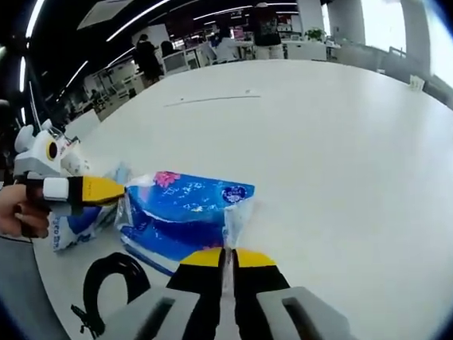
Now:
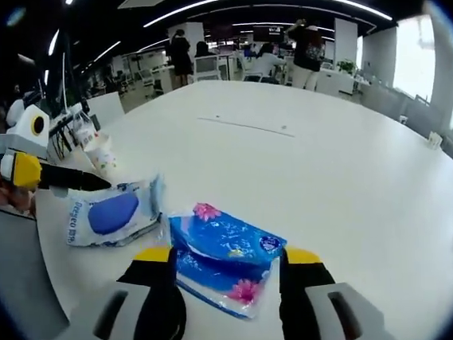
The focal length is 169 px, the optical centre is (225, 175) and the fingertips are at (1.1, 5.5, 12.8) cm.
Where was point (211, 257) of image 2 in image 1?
[170, 221]
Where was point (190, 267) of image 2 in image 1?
[152, 238]
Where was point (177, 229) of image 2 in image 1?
[136, 198]
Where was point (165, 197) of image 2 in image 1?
[131, 180]
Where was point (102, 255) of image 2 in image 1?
[80, 252]
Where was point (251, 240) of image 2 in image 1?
[212, 194]
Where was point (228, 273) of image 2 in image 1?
[191, 236]
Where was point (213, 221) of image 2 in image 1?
[173, 186]
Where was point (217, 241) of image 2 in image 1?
[176, 204]
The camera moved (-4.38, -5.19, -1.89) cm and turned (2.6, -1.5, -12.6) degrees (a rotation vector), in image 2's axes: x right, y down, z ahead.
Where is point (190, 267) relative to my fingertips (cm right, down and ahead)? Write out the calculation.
Match in image 1: (152, 238)
Lens distortion: too large to triangulate
Estimated depth ≈ 16.9 cm
Right of the camera ≈ -4.0 cm
Down from the camera ≈ 10.6 cm
Offset = (right, down, depth) − fingertips = (-4.0, 10.6, 16.9) − (1.1, 5.5, 12.8) = (-5.1, 5.1, 4.1) cm
If I closed now, would that point be between the fingertips? no
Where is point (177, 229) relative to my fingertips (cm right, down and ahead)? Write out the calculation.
Match in image 1: (136, 198)
Lens distortion: too large to triangulate
Estimated depth ≈ 18.5 cm
Right of the camera ≈ -5.6 cm
Down from the camera ≈ 6.4 cm
Offset = (right, down, depth) − fingertips = (-5.6, 6.4, 18.5) − (1.1, 5.5, 12.8) = (-6.7, 0.9, 5.7) cm
If I closed now, would that point be between the fingertips? no
